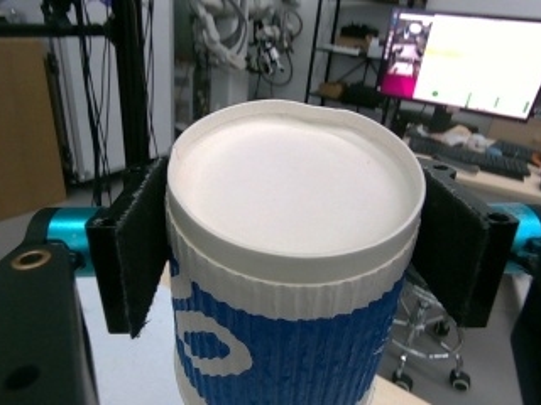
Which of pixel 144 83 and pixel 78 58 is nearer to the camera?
pixel 144 83

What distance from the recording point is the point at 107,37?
51.40 inches

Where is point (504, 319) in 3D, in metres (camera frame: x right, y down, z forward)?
(1.051, 0.529, 1.686)

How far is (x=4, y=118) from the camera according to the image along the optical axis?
1718 millimetres

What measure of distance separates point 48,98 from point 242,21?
1.647m

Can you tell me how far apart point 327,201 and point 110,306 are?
5.3 centimetres

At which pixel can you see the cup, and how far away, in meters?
(289, 272), 0.070 meters

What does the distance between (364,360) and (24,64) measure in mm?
2139

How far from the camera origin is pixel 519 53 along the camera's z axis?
4.577ft

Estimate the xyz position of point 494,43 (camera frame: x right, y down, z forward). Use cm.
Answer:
(85.1, -60.8, 142.3)

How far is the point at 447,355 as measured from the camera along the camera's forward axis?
1.388 m

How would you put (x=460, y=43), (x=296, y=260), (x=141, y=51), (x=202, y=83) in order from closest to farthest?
1. (x=296, y=260)
2. (x=141, y=51)
3. (x=460, y=43)
4. (x=202, y=83)

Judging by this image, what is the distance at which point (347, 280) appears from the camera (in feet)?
0.240

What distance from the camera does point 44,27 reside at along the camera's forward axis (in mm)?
1141

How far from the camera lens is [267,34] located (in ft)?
10.298

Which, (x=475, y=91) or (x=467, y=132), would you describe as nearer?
(x=475, y=91)

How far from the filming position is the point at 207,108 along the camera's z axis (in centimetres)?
337.4

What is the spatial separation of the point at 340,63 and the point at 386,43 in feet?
6.145
